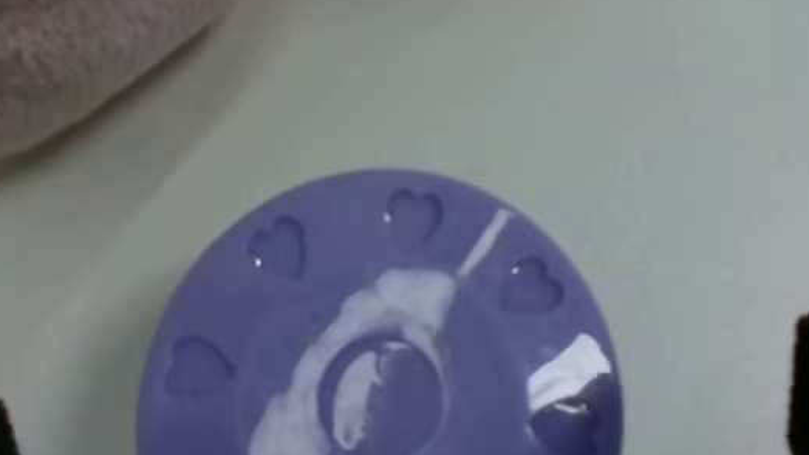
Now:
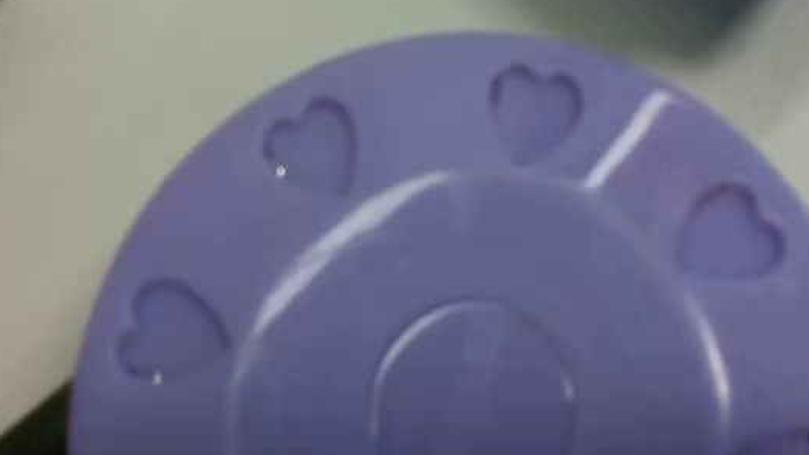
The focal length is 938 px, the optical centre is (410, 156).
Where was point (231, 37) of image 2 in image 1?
out of view
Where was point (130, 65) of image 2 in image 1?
out of view
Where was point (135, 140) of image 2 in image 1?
out of view
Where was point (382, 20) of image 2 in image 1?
out of view
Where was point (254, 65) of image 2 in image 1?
out of view
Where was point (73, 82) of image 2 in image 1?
out of view
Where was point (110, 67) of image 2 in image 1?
out of view
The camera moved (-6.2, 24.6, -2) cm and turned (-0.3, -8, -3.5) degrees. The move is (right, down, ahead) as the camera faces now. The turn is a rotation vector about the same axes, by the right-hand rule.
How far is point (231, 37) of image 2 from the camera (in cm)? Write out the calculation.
Match in image 1: out of view, so can't triangulate
Depth by eye ≈ 15.6 cm
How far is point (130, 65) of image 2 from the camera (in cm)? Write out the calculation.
Match in image 1: out of view, so can't triangulate
Depth by eye ≈ 15.7 cm
